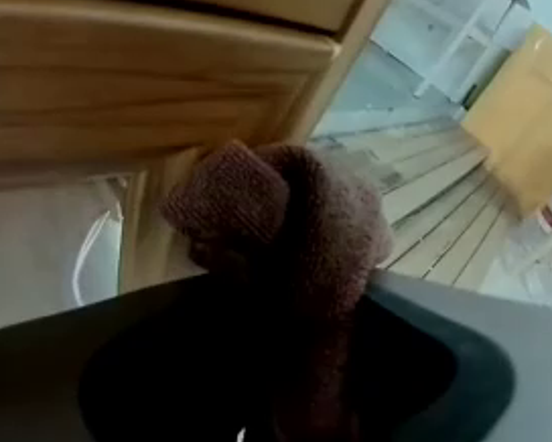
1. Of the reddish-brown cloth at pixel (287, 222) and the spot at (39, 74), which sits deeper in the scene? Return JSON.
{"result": "reddish-brown cloth at pixel (287, 222)"}
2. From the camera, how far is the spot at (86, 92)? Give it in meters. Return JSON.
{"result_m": 0.052}
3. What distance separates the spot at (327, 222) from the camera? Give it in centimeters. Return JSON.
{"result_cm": 9.3}
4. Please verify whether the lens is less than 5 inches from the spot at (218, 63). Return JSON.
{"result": true}
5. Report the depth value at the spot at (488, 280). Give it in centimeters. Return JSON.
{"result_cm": 107.6}
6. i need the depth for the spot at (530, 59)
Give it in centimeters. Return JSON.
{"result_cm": 131.9}
